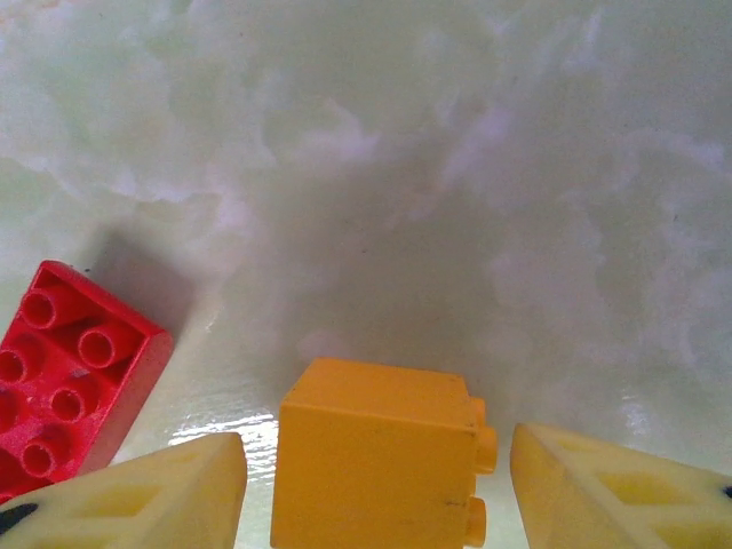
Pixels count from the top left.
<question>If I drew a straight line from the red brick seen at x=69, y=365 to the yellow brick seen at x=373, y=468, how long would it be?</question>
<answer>7.7 cm</answer>
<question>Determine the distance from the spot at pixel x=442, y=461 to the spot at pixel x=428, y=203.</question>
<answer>5.9 cm</answer>
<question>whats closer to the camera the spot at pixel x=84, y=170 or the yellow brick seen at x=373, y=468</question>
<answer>the yellow brick seen at x=373, y=468</answer>
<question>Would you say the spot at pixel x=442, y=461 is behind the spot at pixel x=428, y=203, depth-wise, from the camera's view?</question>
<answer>nope</answer>
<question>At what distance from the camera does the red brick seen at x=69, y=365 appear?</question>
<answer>10.5 cm</answer>
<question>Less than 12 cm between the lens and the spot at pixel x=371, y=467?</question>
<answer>yep</answer>
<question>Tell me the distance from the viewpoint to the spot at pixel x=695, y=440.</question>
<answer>10.9 cm</answer>
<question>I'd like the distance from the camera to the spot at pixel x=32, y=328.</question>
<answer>10.4 cm</answer>
